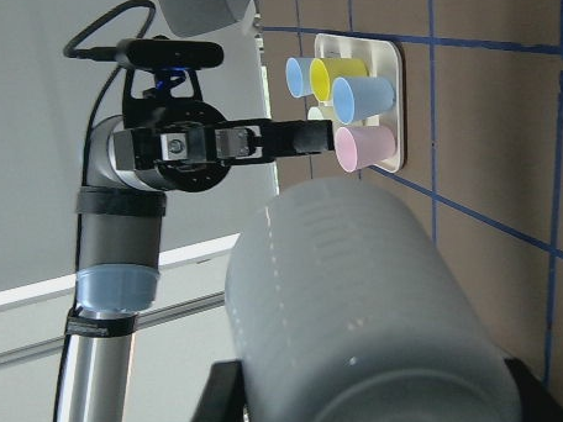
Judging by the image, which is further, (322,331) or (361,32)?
(361,32)

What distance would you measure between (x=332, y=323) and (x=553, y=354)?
27.58 inches

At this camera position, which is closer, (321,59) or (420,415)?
(420,415)

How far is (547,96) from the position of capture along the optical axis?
627mm

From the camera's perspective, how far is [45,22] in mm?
2116

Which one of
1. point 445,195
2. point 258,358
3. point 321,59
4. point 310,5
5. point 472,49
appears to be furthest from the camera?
point 310,5

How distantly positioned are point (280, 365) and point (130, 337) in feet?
1.688

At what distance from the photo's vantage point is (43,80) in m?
2.180

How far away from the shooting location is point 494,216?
76.2cm

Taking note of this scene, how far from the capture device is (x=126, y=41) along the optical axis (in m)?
0.480

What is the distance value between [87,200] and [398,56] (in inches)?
21.62

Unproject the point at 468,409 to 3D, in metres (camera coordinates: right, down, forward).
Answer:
(0.038, 0.040, 0.116)

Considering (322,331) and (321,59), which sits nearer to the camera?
(322,331)

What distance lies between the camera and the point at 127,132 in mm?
396

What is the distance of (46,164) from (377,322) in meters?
2.358

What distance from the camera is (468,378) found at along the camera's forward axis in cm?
11.4

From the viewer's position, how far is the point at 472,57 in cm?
73.0

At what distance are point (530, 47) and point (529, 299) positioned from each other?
323 millimetres

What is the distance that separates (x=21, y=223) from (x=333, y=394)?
2.453m

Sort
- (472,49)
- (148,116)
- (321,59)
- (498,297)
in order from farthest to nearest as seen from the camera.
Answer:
1. (321,59)
2. (498,297)
3. (472,49)
4. (148,116)

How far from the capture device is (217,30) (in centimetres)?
217.6

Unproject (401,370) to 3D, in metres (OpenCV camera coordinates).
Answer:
(0.024, 0.032, 0.114)

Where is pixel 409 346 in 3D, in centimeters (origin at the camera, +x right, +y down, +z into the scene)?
(2.5, 2.7, 11.3)
